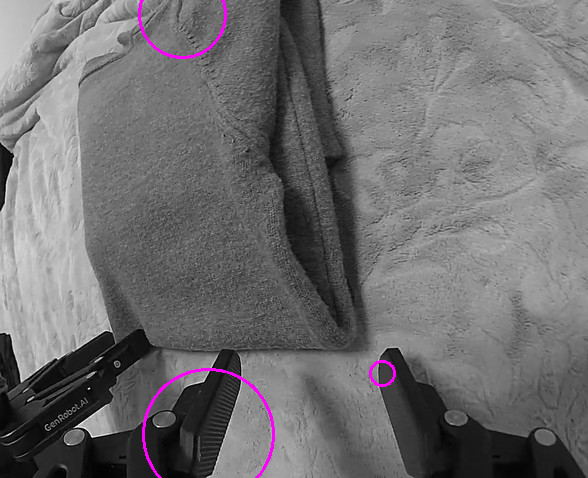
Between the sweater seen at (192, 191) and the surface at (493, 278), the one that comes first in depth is the surface at (493, 278).
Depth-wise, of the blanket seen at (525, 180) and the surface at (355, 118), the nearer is the blanket seen at (525, 180).
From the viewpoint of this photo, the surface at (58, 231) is 0.335 metres away.
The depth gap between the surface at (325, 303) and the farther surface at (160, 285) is 0.054 metres.
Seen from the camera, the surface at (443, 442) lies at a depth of 0.062 metres.
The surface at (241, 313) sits 0.158 metres from the camera.
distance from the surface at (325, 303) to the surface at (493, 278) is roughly 0.071 metres
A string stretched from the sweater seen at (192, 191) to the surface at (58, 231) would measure 0.308 metres.
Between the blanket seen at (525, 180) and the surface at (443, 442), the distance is 0.108 metres.
